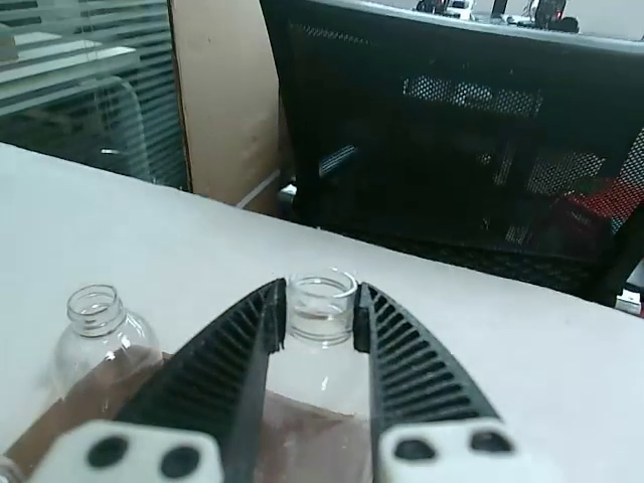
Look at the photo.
### Tell me the distance from the camera to the spot at <59, 468>.
7.0 centimeters

### Let me know how far beyond the spot at <48, 423> the spot at <392, 165> sits along the viewing direction.
33.1 centimeters

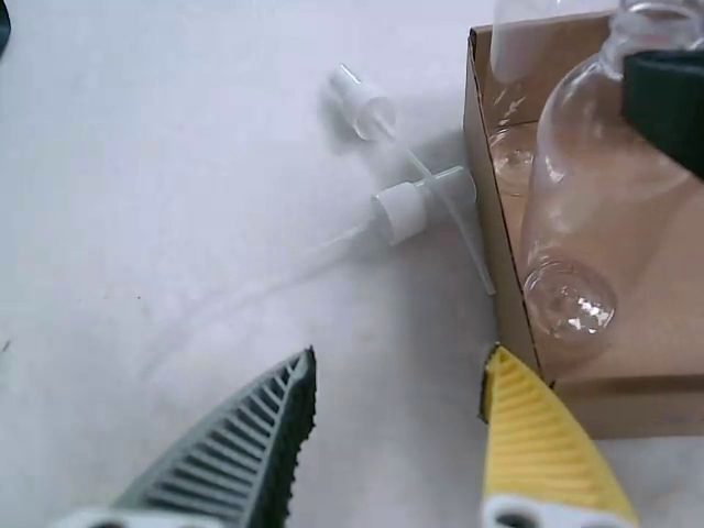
### Tell me the distance from the camera to the spot at <211, 211>.
19.4 centimeters

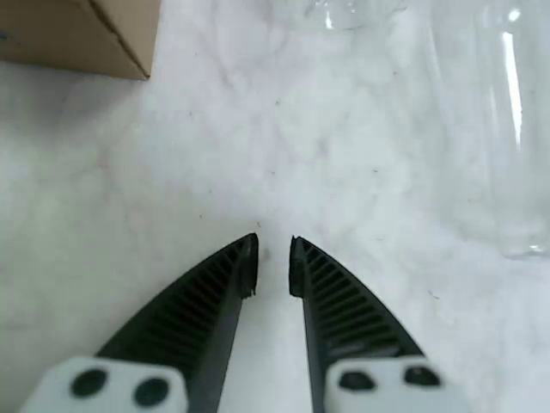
### Tell me the distance from the camera to the spot at <13, 107>.
17.9 centimeters

